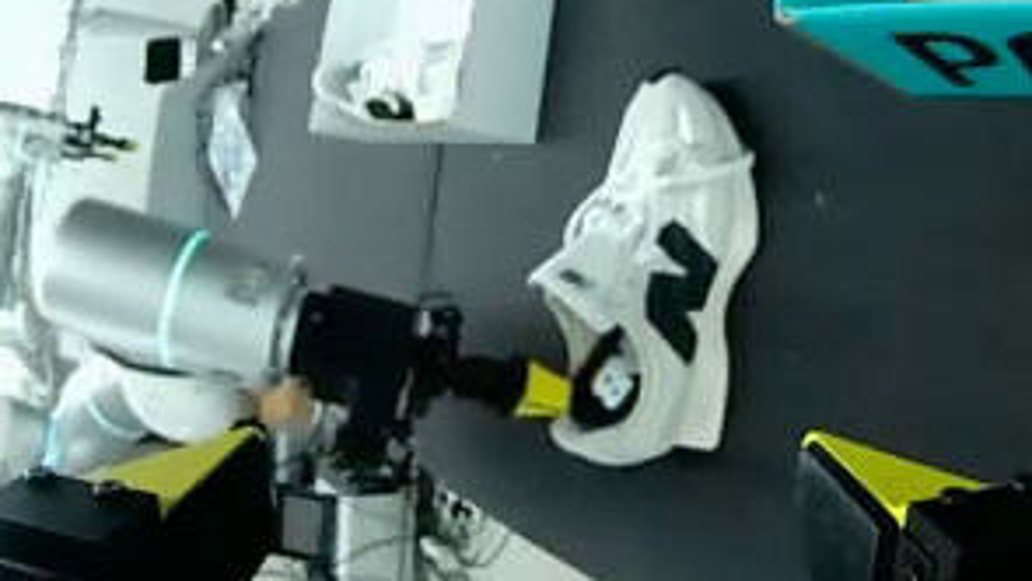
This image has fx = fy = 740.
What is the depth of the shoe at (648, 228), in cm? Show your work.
Actual size ≈ 28.6 cm
Endpoints: (605, 464), (677, 75)
Size in the image = √((677 - 605)² + (464 - 75)²) = 396 px
Distance = focal length × actual size / size in the image = 740 × 28.6 / 396 = 53.4 cm
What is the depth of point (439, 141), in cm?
89.5
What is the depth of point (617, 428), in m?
0.491
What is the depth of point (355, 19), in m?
0.986
